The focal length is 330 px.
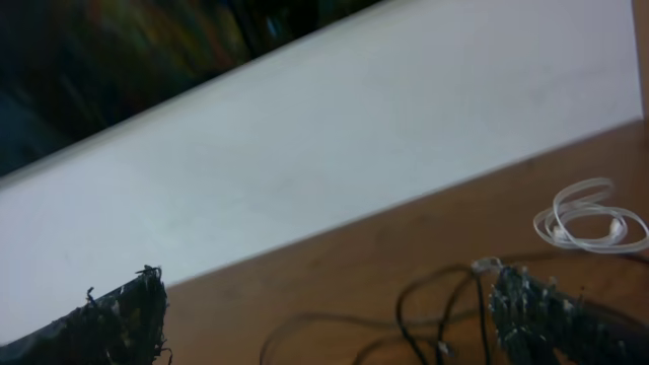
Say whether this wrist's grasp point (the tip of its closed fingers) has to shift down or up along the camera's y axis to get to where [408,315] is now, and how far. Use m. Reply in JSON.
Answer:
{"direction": "down", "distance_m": 0.148}

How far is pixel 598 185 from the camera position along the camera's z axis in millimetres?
514

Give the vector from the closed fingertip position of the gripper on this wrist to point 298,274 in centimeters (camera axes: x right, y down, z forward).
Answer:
(-4.3, 14.2, 52.9)

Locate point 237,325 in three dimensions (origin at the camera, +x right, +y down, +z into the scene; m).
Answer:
(-0.144, 0.249, 0.564)

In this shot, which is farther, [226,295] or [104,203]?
[104,203]

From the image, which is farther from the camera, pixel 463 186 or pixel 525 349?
pixel 463 186

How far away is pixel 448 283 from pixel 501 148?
327 mm

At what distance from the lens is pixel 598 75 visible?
591mm

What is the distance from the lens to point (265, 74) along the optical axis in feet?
1.966

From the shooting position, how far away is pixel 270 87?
60.8 cm

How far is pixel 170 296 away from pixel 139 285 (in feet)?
2.493

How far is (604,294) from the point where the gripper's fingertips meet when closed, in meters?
0.424

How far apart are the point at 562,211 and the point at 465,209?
14.4 cm

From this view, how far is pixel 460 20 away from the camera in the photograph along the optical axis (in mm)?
561

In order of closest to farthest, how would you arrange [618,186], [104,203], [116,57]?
[618,186] < [104,203] < [116,57]

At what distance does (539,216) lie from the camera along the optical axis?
1.657 feet

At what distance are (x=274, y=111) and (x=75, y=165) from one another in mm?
432

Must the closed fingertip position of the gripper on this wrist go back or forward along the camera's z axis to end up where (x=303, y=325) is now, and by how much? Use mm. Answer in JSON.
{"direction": "forward", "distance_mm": 409}

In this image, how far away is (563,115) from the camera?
619 mm

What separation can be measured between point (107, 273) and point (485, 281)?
0.803 m

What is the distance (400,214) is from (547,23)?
0.422m

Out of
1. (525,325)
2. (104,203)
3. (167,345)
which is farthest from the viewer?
(104,203)

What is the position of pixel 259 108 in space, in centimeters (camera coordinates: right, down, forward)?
(-11.8, -13.6, 62.3)

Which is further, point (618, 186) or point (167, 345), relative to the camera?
point (167, 345)

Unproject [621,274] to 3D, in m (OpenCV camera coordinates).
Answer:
(0.345, 0.107, 0.376)

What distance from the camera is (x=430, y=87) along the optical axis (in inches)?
23.75

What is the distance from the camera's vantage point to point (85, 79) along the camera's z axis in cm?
101.2
